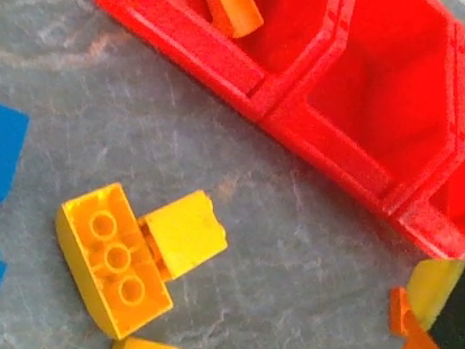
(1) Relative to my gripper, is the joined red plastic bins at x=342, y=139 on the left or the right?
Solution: right
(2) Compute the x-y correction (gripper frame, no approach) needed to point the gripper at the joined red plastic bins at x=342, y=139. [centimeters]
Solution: 8 centimeters to the right / 7 centimeters down
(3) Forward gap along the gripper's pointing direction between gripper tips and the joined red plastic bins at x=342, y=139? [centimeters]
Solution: 23 centimeters
